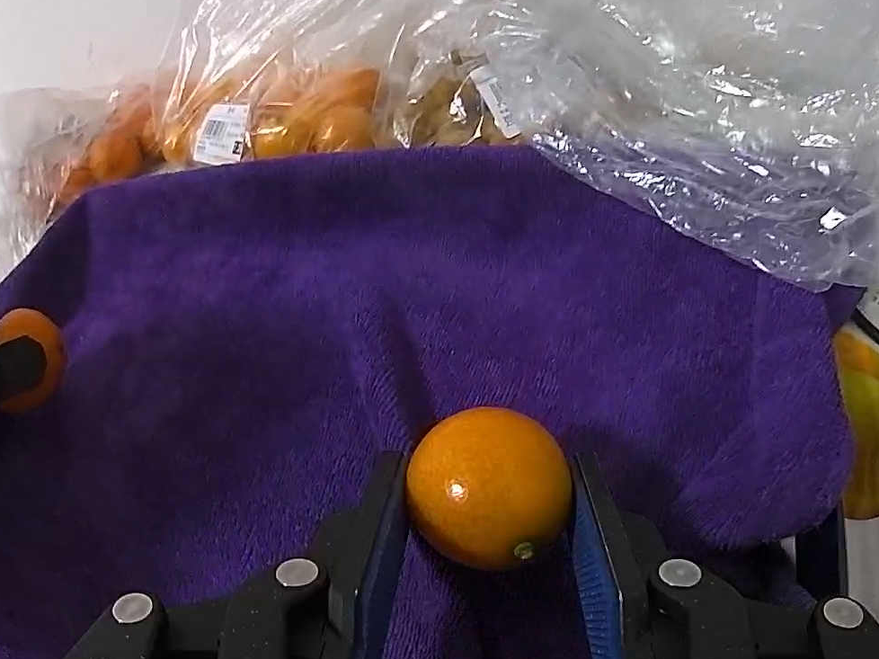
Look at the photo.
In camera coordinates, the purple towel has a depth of 191 millimeters.
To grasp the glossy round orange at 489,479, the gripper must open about 33 millimeters.
